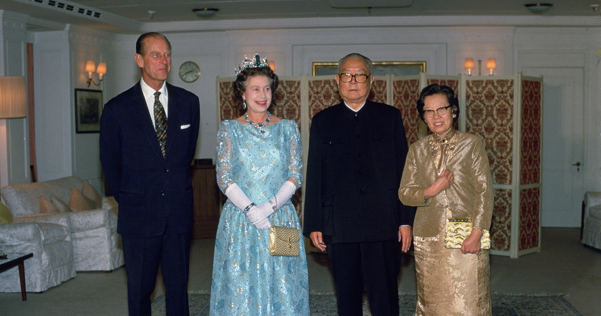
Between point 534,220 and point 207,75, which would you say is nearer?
point 534,220

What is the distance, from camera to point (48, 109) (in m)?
7.71

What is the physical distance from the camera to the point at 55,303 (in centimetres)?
478

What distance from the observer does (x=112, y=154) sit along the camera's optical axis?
299 centimetres

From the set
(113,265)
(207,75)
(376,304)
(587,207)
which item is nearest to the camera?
(376,304)

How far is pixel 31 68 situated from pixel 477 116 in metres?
5.59

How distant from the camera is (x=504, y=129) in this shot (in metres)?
6.34

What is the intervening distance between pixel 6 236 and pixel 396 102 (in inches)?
159

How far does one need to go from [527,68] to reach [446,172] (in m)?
6.28

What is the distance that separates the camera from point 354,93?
291 centimetres

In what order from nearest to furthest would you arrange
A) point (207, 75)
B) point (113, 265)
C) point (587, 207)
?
1. point (113, 265)
2. point (587, 207)
3. point (207, 75)

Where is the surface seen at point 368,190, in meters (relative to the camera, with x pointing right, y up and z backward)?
(0.34, -0.16, -2.88)

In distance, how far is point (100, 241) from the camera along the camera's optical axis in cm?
574

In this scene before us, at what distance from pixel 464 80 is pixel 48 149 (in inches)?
212

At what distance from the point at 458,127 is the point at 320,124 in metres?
3.75

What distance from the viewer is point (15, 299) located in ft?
16.1

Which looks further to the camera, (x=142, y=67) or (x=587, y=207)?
(x=587, y=207)

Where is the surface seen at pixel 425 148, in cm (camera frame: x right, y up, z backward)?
(62, 5, -290)

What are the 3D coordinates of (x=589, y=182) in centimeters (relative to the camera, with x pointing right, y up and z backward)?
(412, -35, -832)

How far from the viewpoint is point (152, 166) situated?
9.65 feet

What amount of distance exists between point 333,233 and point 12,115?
13.7ft

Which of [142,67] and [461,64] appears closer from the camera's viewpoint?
[142,67]

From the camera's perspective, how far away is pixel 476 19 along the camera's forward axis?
7953mm
